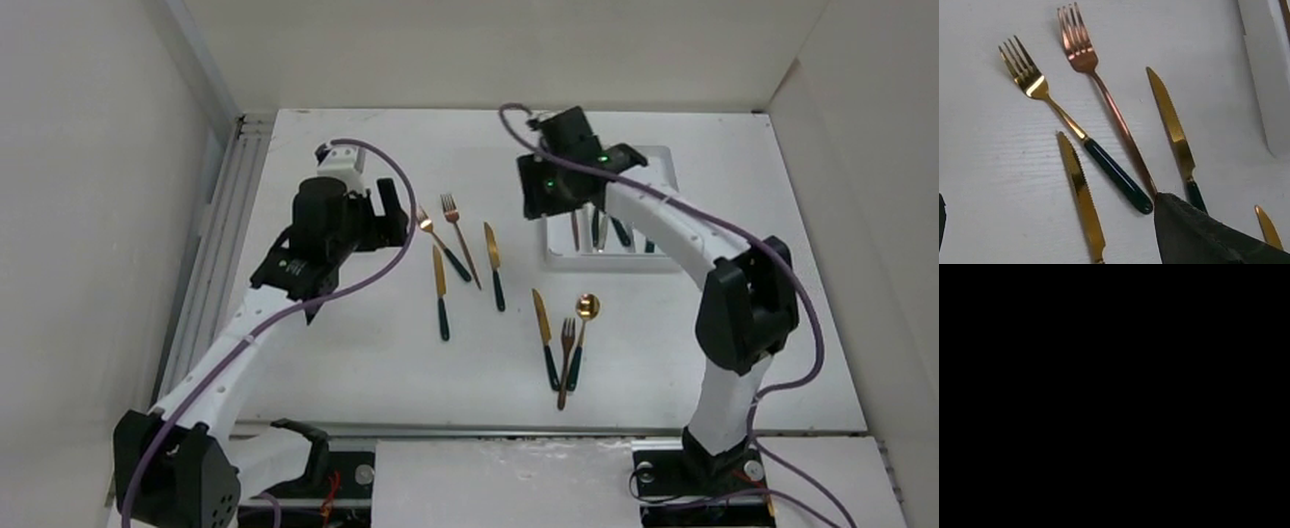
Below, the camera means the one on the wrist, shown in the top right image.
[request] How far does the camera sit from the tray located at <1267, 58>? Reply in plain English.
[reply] The tray located at <1267, 58> appears at a camera distance of 39.4 centimetres.
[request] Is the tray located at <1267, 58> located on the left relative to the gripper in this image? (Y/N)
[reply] N
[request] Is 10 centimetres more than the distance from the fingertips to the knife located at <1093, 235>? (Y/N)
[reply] N
